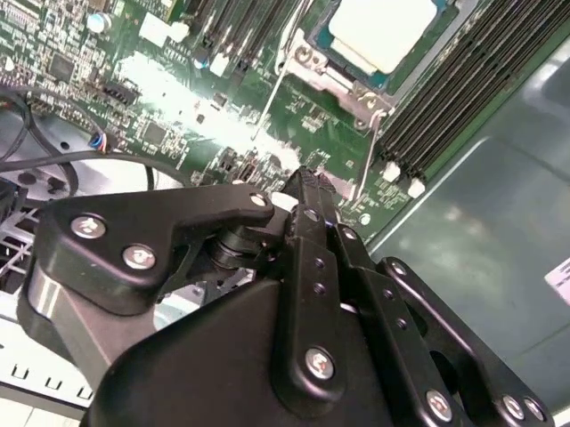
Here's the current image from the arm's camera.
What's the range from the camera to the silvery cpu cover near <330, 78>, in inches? 7.5 inches
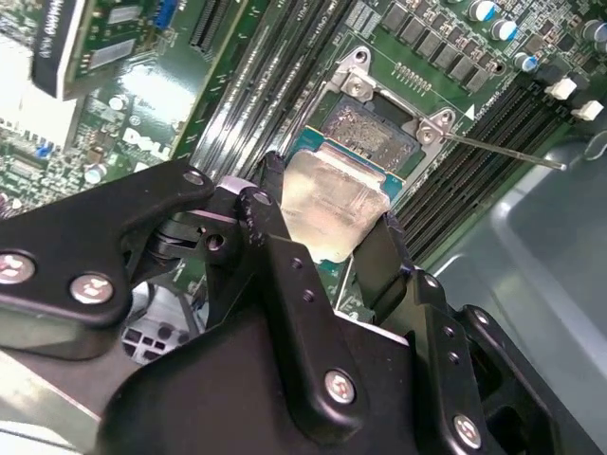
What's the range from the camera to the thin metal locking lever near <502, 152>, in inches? 7.9 inches
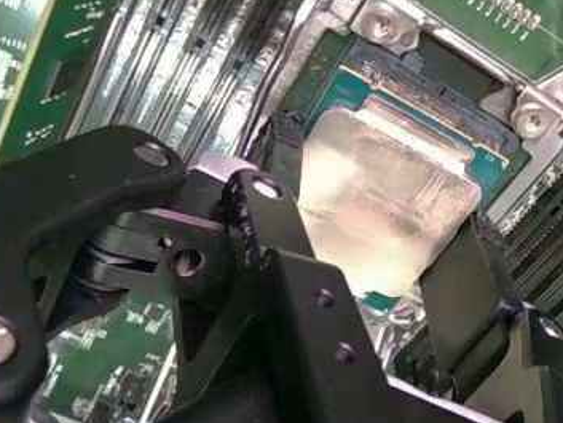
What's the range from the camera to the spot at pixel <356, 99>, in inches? 5.5 inches
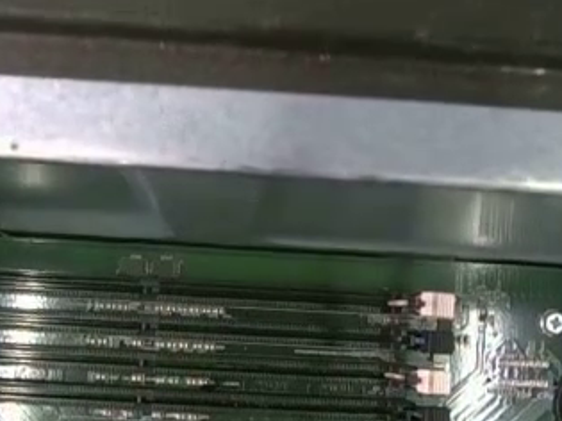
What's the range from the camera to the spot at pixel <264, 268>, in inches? 7.9 inches
